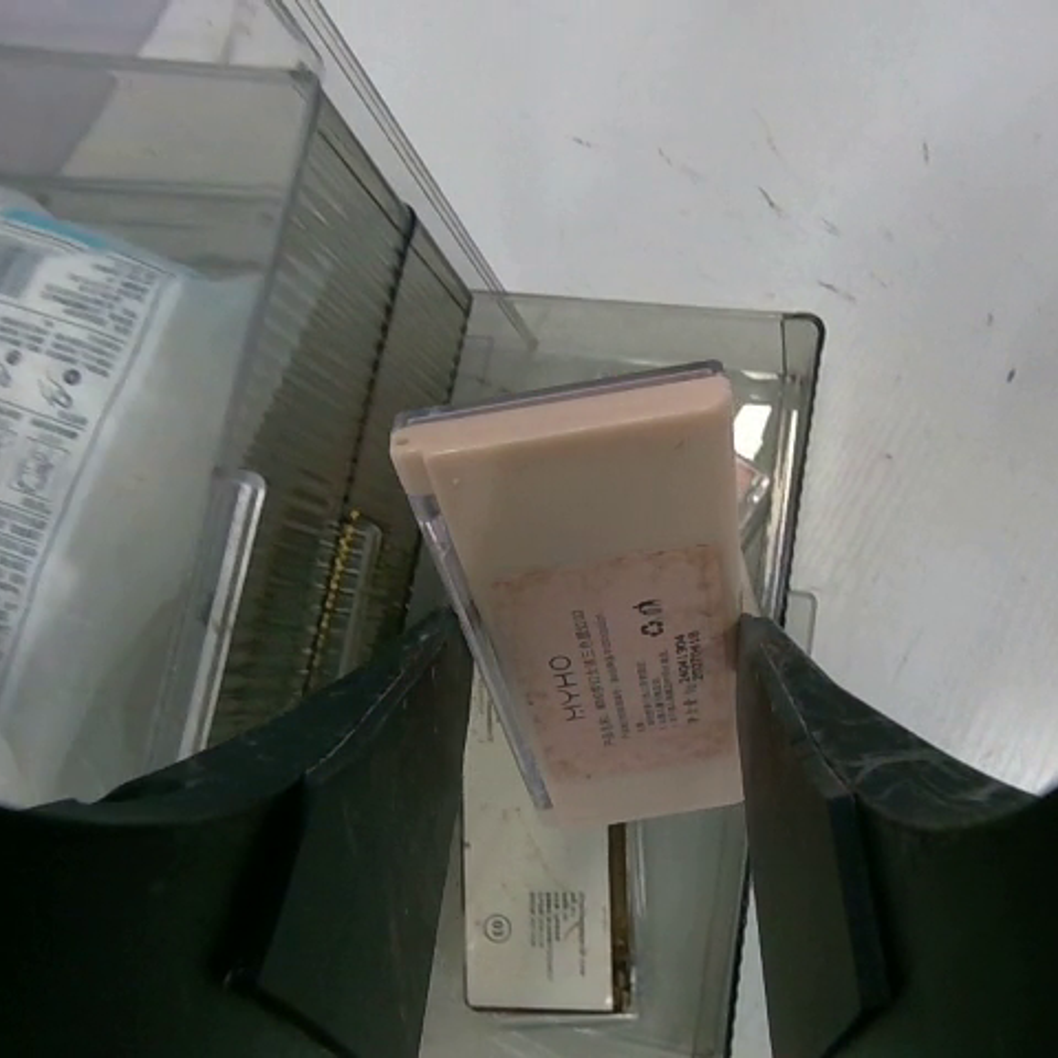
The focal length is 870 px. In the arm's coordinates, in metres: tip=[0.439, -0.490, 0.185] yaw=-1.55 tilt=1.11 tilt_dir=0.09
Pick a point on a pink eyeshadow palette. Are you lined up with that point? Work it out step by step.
Pink eyeshadow palette: at (589, 578)
Spot straight below the gripper: (604, 634)
Gap right in the picture ≈ 0.002 m
Gap up in the picture ≈ 0.006 m
Picture right, in the arm's axes = (cos(yaw), sin(yaw)) = (cos(-1.55), sin(-1.55)) = (0.021, -1.000)
Picture up, in the arm's axes = (-sin(yaw), cos(yaw)) = (1.000, 0.021)
Move = gap right × picture right + gap up × picture up = 0.002 × (0.021, -1.000) + 0.006 × (1.000, 0.021) = (0.006, -0.002) m
Goal = tip + move = (0.439, -0.490) + (0.006, -0.002) = (0.445, -0.492) m
Distance to move = √(0.006² + (-0.002)²) = 0.006 m
Lined up (within 0.02 m)? 0.006 < 0.02, so yes
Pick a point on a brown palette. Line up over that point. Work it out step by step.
Brown palette: at (545, 913)
Spot straight below the gripper: (604, 634)
Gap right in the picture ≈ -0.040 m
Gap up in the picture ≈ -0.071 m
Picture right, in the arm's axes = (cos(yaw), sin(yaw)) = (cos(-1.55), sin(-1.55)) = (0.021, -1.000)
Picture up, in the arm's axes = (-sin(yaw), cos(yaw)) = (1.000, 0.021)
Move = gap right × picture right + gap up × picture up = -0.040 × (0.021, -1.000) + (-0.071) × (1.000, 0.021) = (-0.072, 0.039) m
Goal = tip + move = (0.439, -0.490) + (-0.072, 0.039) = (0.367, -0.451) m
Distance to move = √((-0.072)² + 0.039²) = 0.082 m
Lined up already (within 0.02 m)? 0.082 ≥ 0.02, so no
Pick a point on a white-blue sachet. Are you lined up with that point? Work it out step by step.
White-blue sachet: at (47, 463)
Spot straight below the gripper: (604, 634)
Gap right in the picture ≈ -0.117 m
Gap up in the picture ≈ 0.036 m
Picture right, in the arm's axes = (cos(yaw), sin(yaw)) = (cos(-1.55), sin(-1.55)) = (0.021, -1.000)
Picture up, in the arm's axes = (-sin(yaw), cos(yaw)) = (1.000, 0.021)
Move = gap right × picture right + gap up × picture up = -0.117 × (0.021, -1.000) + 0.036 × (1.000, 0.021) = (0.034, 0.118) m
Goal = tip + move = (0.439, -0.490) + (0.034, 0.118) = (0.473, -0.372) m
Distance to move = √(0.034² + 0.118²) = 0.123 m
Lined up (within 0.02 m)? 0.123 ≥ 0.02, so no
